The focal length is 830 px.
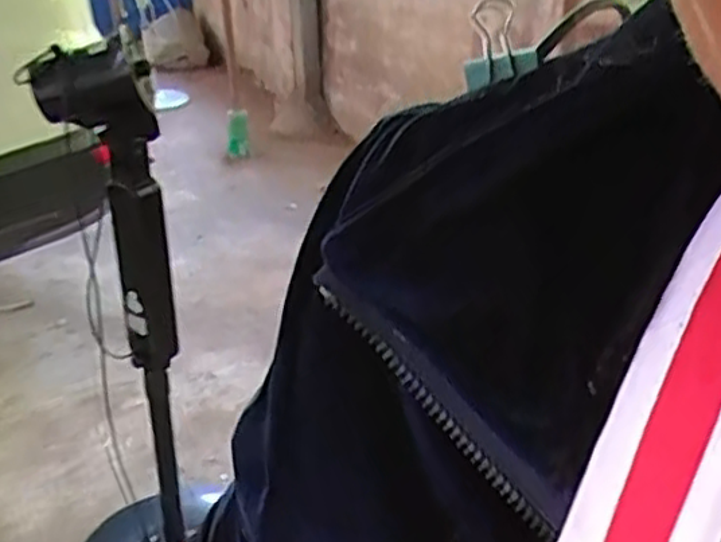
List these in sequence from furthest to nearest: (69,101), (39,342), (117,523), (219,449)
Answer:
(39,342) > (219,449) > (117,523) > (69,101)

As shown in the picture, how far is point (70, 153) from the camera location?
2.223 m

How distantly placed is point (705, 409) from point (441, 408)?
59 millimetres

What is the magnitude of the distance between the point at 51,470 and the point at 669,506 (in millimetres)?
2122

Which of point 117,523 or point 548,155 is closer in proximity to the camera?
point 548,155

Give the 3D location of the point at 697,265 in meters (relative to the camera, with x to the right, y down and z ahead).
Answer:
(0.068, -0.001, 0.168)

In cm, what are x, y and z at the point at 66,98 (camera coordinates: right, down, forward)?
(-47.2, -27.7, 135.6)

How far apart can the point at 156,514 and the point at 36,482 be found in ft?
1.304

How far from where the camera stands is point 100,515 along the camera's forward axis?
2.029m

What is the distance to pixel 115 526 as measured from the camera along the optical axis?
5.692 feet

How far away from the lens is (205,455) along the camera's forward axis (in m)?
2.168

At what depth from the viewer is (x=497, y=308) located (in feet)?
0.596

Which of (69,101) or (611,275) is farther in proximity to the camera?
(69,101)

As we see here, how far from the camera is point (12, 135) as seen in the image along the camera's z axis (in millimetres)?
2198

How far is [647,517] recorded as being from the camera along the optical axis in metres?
0.163

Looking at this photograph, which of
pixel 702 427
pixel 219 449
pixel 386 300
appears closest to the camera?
pixel 702 427

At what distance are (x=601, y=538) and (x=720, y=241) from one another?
0.213 ft

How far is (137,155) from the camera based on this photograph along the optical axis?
1318 mm

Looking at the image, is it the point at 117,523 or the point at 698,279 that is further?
the point at 117,523

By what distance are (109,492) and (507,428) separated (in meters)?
2.065

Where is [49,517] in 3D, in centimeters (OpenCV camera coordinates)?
(-72.3, 57.2, 195.2)

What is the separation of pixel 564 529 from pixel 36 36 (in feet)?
4.385

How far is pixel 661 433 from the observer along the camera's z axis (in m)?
0.164
